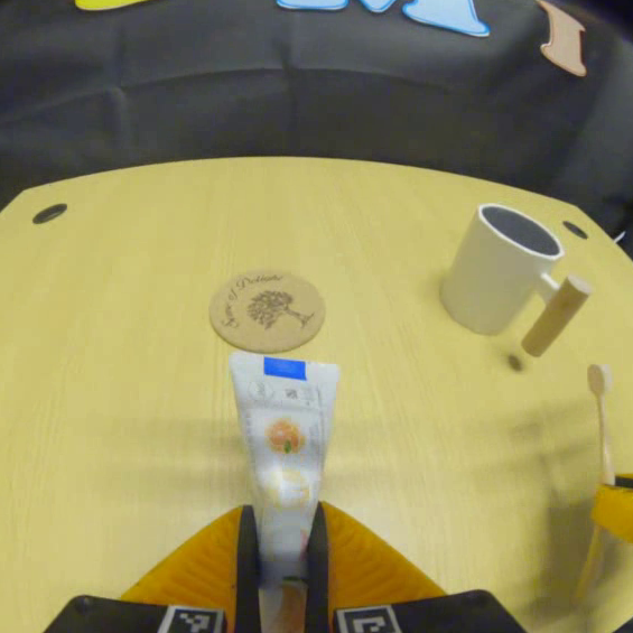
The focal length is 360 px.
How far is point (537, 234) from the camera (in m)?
0.23
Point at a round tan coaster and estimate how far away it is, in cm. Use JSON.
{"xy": [264, 312], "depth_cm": 27.8}
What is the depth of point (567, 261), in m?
0.37
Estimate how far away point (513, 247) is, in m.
0.21
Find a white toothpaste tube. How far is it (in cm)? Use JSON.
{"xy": [285, 482], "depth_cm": 11.8}
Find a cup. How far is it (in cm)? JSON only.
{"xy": [509, 252], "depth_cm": 21.2}
